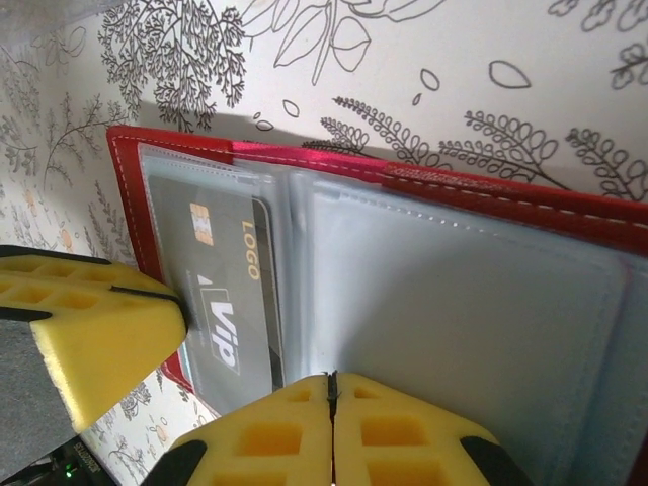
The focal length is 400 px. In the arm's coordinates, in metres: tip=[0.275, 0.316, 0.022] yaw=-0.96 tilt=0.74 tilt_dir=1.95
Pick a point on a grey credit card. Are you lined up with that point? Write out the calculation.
Grey credit card: at (215, 242)
Going straight down, the gripper lands at: (356, 375)
Offset right in the image ≈ -0.036 m
Offset up in the image ≈ 0.032 m
Image right, in the arm's axes = (cos(yaw), sin(yaw)) = (cos(-0.96), sin(-0.96)) = (0.574, -0.819)
Image up, in the arm's axes = (-sin(yaw), cos(yaw)) = (0.819, 0.574)
Move = offset right × image right + offset up × image up = -0.036 × (0.574, -0.819) + 0.032 × (0.819, 0.574) = (0.006, 0.048) m
Target = tip + move = (0.275, 0.316) + (0.006, 0.048) = (0.281, 0.364) m
Distance to move = √(0.006² + 0.048²) = 0.048 m
Lined up (within 0.02 m)? 0.048 ≥ 0.02, so no
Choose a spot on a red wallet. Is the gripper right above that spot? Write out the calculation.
Red wallet: at (613, 223)
Going straight down, the gripper lands at: (356, 375)
Offset right in the image ≈ 0.046 m
Offset up in the image ≈ 0.047 m
Image right, in the arm's axes = (cos(yaw), sin(yaw)) = (cos(-0.96), sin(-0.96)) = (0.574, -0.819)
Image up, in the arm's axes = (-sin(yaw), cos(yaw)) = (0.819, 0.574)
Move = offset right × image right + offset up × image up = 0.046 × (0.574, -0.819) + 0.047 × (0.819, 0.574) = (0.065, -0.011) m
Target = tip + move = (0.275, 0.316) + (0.065, -0.011) = (0.340, 0.305) m
Distance to move = √(0.065² + (-0.011)²) = 0.066 m
Lined up (within 0.02 m)? 0.066 ≥ 0.02, so no
